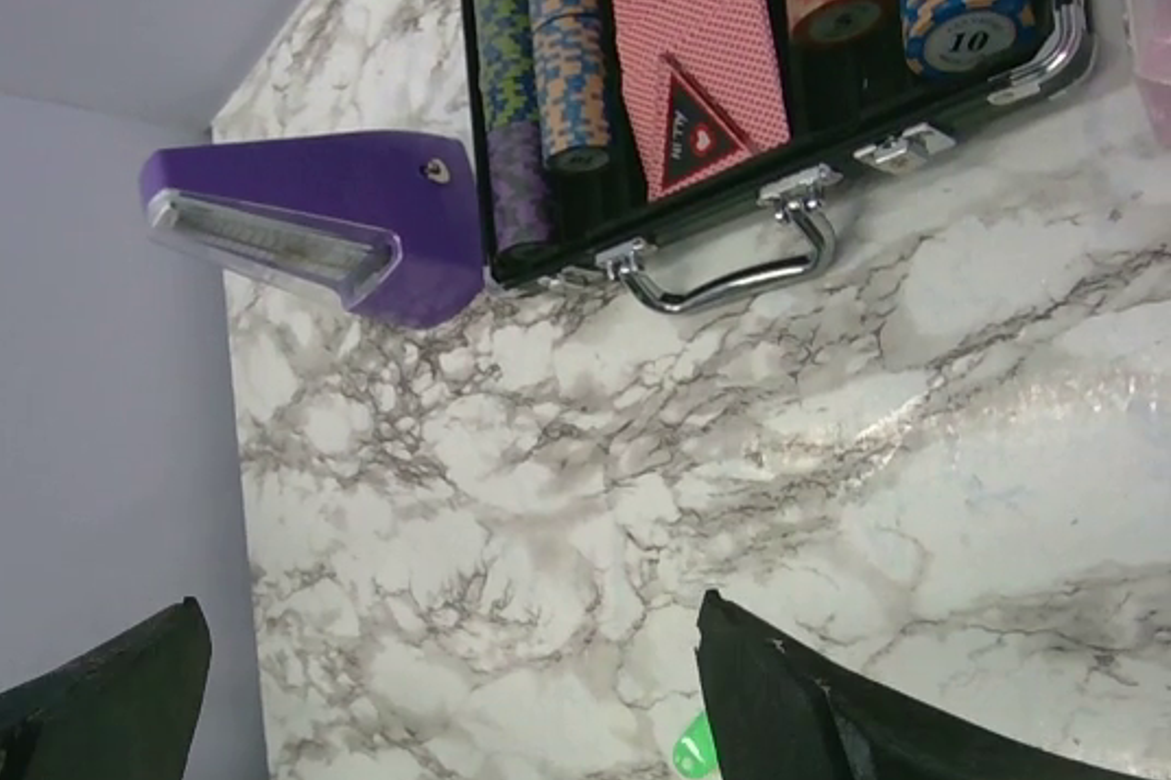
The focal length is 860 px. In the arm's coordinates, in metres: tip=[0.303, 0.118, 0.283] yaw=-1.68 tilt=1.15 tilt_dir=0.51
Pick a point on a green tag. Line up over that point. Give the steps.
Green tag: at (695, 759)
Spot straight below the gripper: (1047, 535)
Offset right in the image ≈ -0.155 m
Offset up in the image ≈ -0.121 m
Image right, in the arm's axes = (cos(yaw), sin(yaw)) = (cos(-1.68), sin(-1.68)) = (-0.109, -0.994)
Image up, in the arm's axes = (-sin(yaw), cos(yaw)) = (0.994, -0.109)
Move = offset right × image right + offset up × image up = -0.155 × (-0.109, -0.994) + (-0.121) × (0.994, -0.109) = (-0.103, 0.167) m
Goal = tip + move = (0.303, 0.118) + (-0.103, 0.167) = (0.200, 0.285) m
Distance to move = √((-0.103)² + 0.167²) = 0.196 m
Already lined up (within 0.02 m)? 0.196 ≥ 0.02, so no
